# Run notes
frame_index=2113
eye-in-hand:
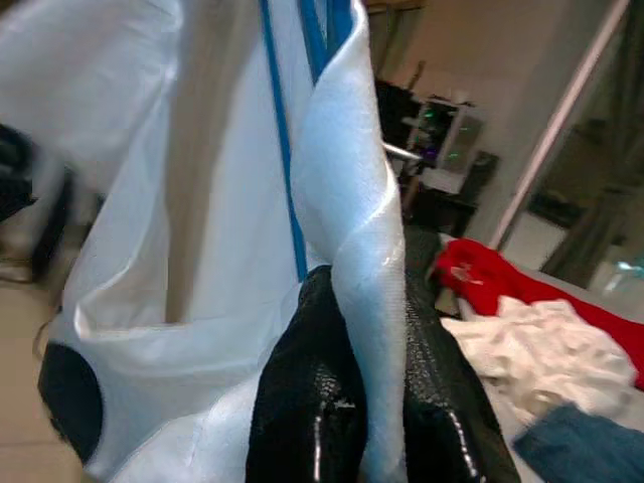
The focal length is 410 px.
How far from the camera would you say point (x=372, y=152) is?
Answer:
0.064 m
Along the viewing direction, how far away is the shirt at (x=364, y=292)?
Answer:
0.059 m
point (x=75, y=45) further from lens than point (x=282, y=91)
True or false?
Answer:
True
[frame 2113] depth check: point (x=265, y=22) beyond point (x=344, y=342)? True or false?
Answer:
True
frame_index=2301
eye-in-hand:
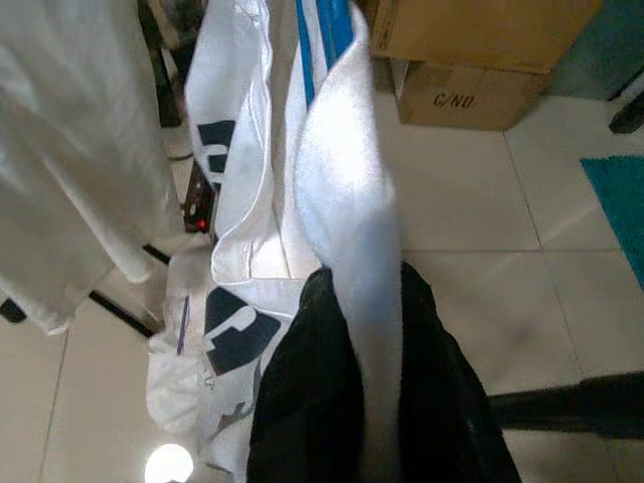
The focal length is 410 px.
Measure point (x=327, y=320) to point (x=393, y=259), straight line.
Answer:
0.014 m
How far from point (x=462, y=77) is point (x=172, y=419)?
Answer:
0.929 m
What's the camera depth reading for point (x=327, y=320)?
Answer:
0.065 m
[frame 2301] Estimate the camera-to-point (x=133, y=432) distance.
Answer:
0.759 m
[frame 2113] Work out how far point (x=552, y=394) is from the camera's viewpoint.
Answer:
0.554 m
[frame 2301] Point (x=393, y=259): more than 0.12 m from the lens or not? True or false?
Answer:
False
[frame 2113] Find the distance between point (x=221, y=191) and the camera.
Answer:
0.170 m
